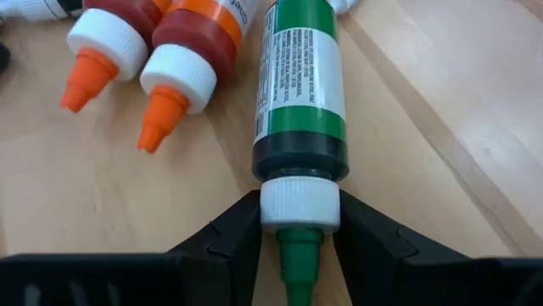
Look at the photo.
The up/down offset of the green bottle near x=299, y=93 from the tool axis, in the gripper frame, is 4.3 centimeters up.
